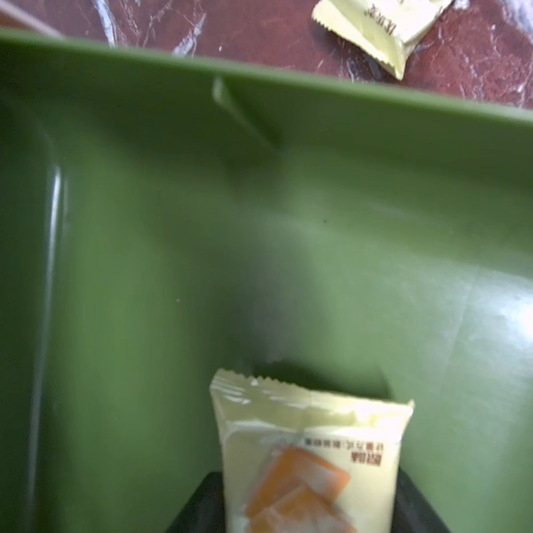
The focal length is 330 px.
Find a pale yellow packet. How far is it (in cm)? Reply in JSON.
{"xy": [310, 445], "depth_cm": 7.6}
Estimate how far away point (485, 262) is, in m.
0.08
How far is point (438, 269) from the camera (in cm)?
8.6
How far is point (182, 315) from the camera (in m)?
0.11
